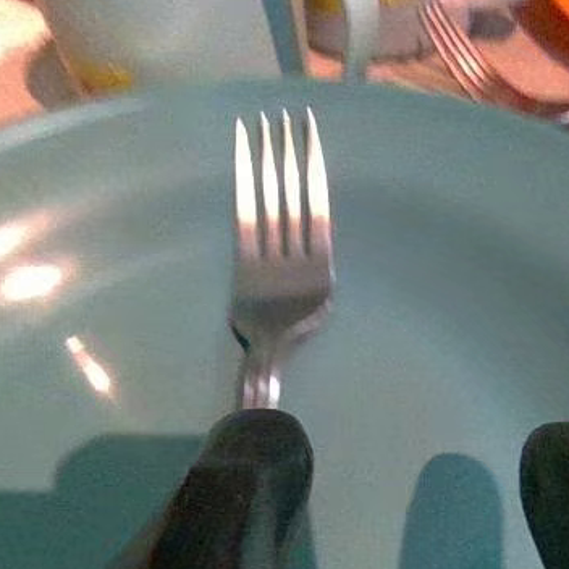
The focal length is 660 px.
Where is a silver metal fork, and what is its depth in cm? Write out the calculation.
Location: (283, 225)
Endpoints: (236, 257), (332, 257)
Apparent size = 332 - 236 = 96 px
Real size ≈ 2.2 cm
Depth = focal length * real size / apparent size = 660 * 2.2 / 96 = 15.1 cm
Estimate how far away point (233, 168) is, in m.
0.160
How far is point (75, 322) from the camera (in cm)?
15.3
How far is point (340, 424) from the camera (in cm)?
13.8
